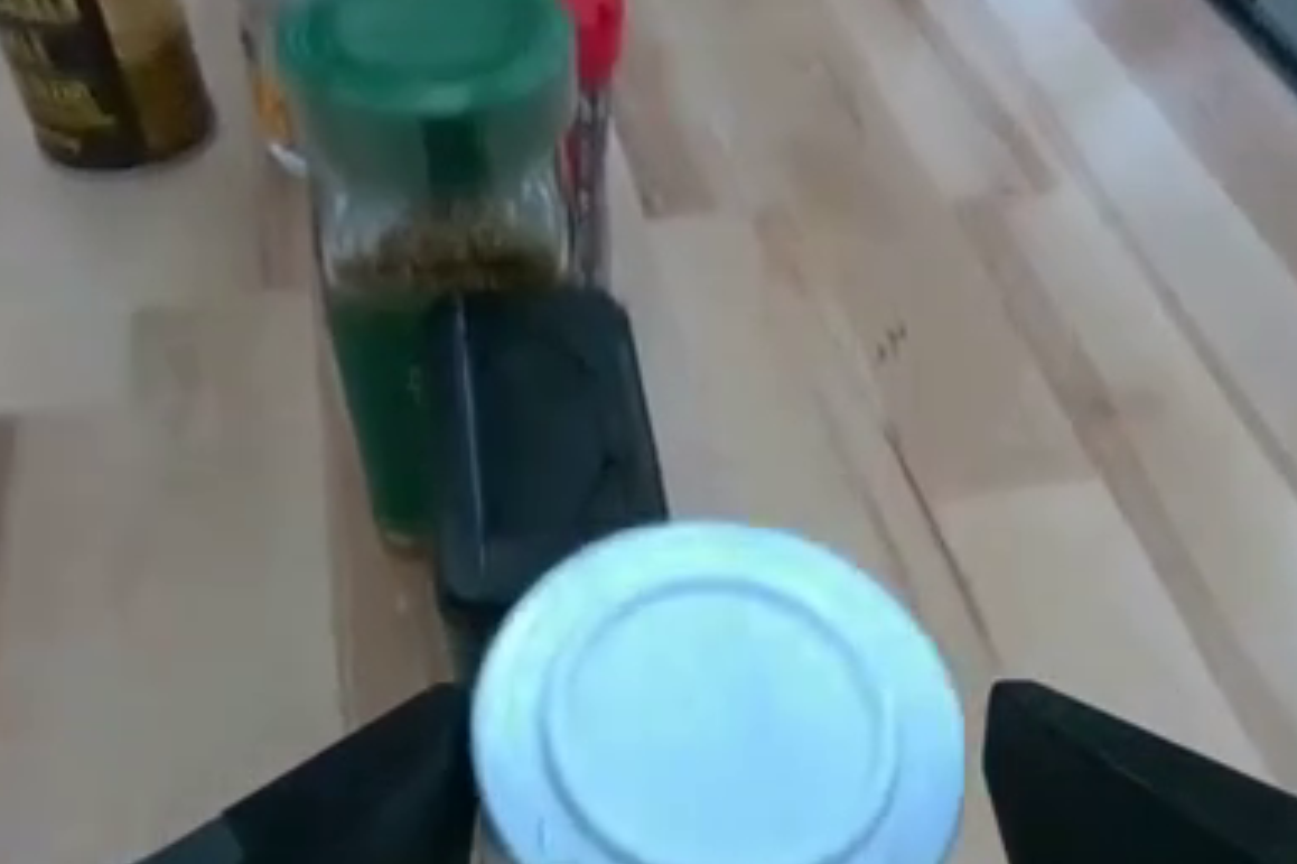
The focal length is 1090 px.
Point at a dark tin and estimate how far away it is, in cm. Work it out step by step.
Location: (542, 442)
Opposite edges: (436, 491), (657, 450)
Size in pixels = √((657 − 436)² + (491 − 450)²) = 225 px
Real size ≈ 3.0 cm
Depth = focal length × real size ÷ size in pixels = 1090 × 3.0 ÷ 225 = 14.5 cm
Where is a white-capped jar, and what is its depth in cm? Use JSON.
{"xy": [720, 744], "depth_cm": 9.5}
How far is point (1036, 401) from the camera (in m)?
0.271
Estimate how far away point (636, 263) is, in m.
0.292
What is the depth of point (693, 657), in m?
0.099
